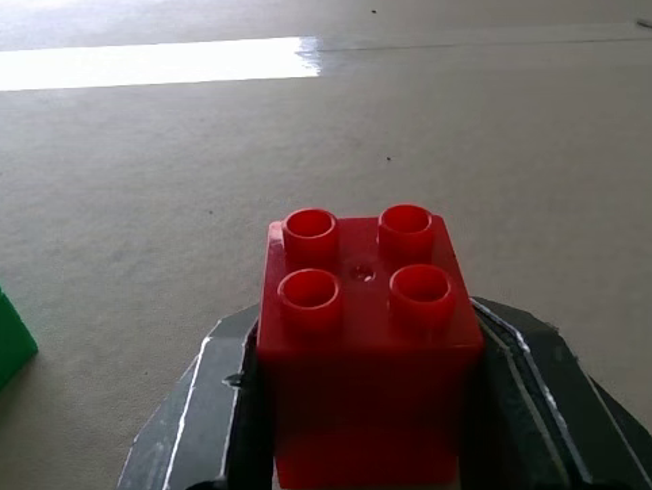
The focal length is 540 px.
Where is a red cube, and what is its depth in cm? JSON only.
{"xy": [369, 339], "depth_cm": 7.1}
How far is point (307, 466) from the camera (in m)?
0.085
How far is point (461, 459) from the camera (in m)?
0.081
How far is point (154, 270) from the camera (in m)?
0.143
